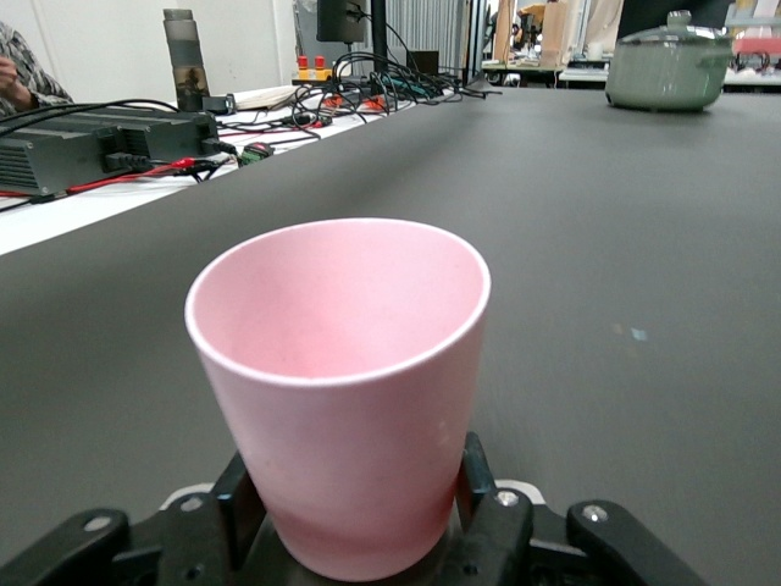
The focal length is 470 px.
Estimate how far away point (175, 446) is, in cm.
18.1
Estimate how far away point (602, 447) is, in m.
0.18
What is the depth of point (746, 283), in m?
0.30
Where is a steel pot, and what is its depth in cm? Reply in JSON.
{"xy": [665, 67], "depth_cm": 99.9}
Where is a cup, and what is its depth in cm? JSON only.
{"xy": [334, 330], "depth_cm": 15.2}
